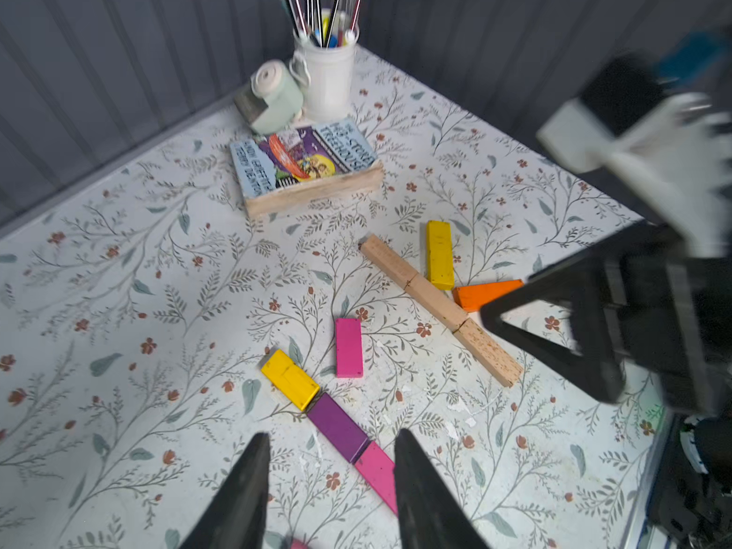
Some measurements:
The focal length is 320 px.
<question>To guide a person at the camera from the purple block near (337, 426) to the orange block near (472, 296), do I say go left or right?
A) right B) left</question>
<answer>A)</answer>
<question>Copying the photo's arrangement of the orange block near (472, 296) and the purple block near (337, 426) onto a shelf, which side would the orange block near (472, 296) occupy, right or left?
A) left B) right</question>
<answer>B)</answer>
<question>In a y-up frame laid over the photo, is the y component of the offset vector from the yellow block near (291, 380) toward the book near (297, 165) positive or negative?
A) positive B) negative</question>
<answer>A)</answer>
